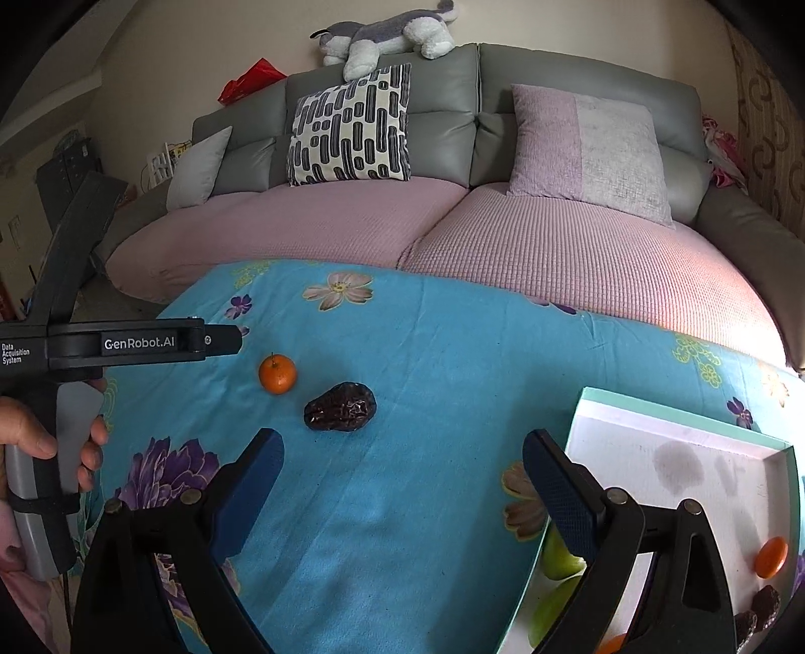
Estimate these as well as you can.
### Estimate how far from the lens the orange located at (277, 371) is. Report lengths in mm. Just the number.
252

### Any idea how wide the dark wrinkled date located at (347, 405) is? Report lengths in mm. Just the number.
35

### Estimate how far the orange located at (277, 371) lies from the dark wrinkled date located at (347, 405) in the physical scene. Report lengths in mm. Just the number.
81

